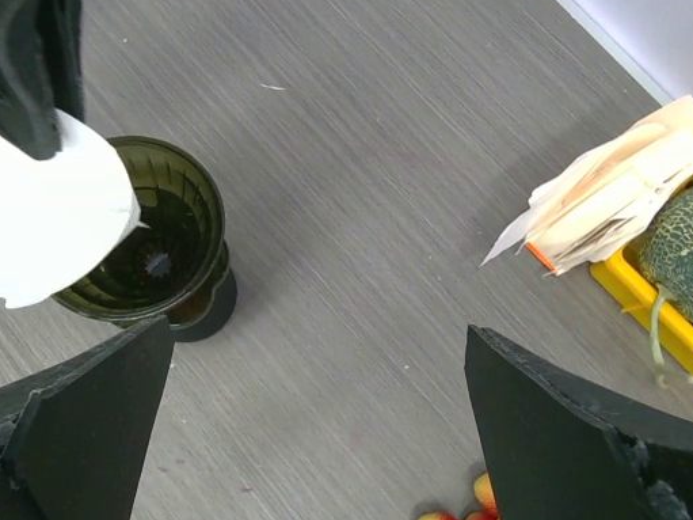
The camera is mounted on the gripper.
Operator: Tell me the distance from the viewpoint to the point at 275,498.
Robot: It's 447 millimeters away.
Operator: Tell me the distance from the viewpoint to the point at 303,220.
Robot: It's 512 millimeters away.
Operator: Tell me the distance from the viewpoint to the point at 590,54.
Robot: It's 604 millimeters away.
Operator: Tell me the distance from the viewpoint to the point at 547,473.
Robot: It's 95 millimeters away.
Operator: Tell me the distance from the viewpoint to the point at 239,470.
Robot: It's 449 millimeters away.
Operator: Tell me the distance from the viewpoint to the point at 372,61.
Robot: It's 566 millimeters away.
